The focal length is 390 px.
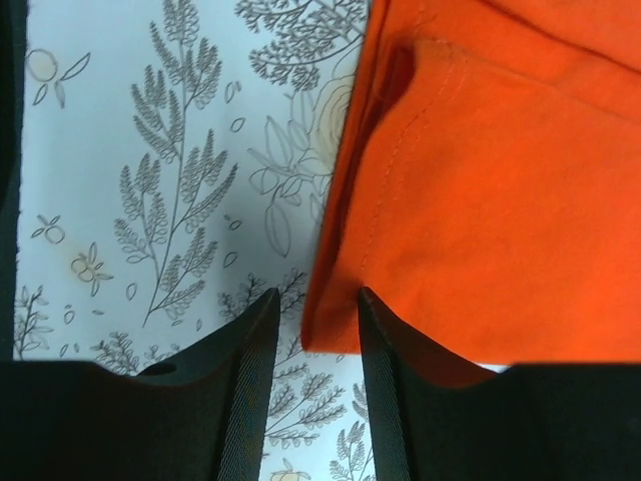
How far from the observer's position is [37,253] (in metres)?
0.131

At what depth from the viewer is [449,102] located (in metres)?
0.131

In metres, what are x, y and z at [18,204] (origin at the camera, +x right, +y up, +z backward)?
(-0.097, 0.013, -0.125)

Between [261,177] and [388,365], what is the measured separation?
8.2 centimetres

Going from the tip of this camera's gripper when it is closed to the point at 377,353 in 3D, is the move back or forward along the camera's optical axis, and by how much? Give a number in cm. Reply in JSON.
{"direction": "back", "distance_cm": 5.3}

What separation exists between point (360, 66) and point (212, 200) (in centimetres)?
6.8

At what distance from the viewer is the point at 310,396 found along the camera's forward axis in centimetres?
17.1

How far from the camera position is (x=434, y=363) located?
78 mm

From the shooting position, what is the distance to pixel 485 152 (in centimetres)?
14.5

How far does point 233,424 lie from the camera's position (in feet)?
0.239

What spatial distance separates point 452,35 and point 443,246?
0.075 metres

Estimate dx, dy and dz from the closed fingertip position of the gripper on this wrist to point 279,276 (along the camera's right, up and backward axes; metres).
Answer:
(-0.014, 0.007, -0.001)

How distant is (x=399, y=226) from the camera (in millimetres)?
148

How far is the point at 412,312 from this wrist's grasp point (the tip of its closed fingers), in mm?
41

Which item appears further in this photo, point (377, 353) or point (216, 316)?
point (216, 316)

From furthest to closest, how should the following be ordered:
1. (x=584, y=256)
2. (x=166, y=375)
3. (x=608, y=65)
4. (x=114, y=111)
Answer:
(x=584, y=256) → (x=608, y=65) → (x=114, y=111) → (x=166, y=375)

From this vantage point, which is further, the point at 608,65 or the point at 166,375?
the point at 608,65

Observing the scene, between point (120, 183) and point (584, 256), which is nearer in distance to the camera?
point (120, 183)

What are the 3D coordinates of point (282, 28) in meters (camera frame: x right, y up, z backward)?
(-0.012, 0.069, -0.124)

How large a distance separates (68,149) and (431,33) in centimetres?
12.4

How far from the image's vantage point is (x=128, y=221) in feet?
0.437

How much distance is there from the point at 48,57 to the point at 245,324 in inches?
3.84

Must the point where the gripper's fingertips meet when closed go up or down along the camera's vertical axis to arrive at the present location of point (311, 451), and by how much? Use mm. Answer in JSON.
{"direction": "down", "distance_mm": 77}

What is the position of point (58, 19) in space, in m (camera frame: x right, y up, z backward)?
(-0.075, 0.065, -0.112)

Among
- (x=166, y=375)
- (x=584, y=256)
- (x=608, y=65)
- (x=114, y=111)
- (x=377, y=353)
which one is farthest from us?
(x=584, y=256)

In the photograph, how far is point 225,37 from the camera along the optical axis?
12.2cm

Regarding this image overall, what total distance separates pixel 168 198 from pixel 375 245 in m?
0.075
